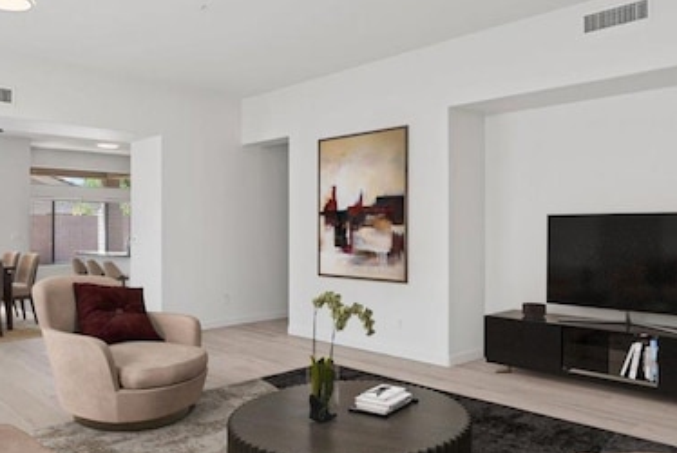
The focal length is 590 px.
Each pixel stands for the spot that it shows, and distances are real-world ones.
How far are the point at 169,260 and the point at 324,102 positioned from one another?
259 centimetres

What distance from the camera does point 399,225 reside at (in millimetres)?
5833

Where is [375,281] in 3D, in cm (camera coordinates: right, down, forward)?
(37, 56, 607)

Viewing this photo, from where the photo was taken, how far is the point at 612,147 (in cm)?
505

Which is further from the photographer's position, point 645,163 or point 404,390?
point 645,163

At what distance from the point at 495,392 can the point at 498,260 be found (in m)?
1.58

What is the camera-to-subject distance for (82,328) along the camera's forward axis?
403 cm

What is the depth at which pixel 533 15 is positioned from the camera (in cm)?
483

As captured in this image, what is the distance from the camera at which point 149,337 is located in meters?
4.22

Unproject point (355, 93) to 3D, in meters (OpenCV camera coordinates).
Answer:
(0.18, -1.41, 6.31)

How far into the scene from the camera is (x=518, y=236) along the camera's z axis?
5679mm

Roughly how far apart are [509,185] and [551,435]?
2.69 m

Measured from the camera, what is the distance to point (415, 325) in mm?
5731

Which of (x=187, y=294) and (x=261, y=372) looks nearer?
(x=261, y=372)

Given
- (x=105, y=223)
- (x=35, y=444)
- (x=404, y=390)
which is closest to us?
(x=35, y=444)

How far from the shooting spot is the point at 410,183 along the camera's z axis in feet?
19.0

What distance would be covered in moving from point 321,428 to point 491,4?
11.4 ft

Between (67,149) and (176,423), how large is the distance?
884 cm

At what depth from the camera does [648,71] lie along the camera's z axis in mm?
4278

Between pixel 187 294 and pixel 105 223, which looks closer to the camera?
pixel 187 294

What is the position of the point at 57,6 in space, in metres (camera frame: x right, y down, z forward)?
(-2.17, -1.70, 4.48)

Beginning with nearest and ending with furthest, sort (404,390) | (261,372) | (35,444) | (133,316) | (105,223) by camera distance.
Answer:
(35,444) → (404,390) → (133,316) → (261,372) → (105,223)

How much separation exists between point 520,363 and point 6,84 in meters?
5.44
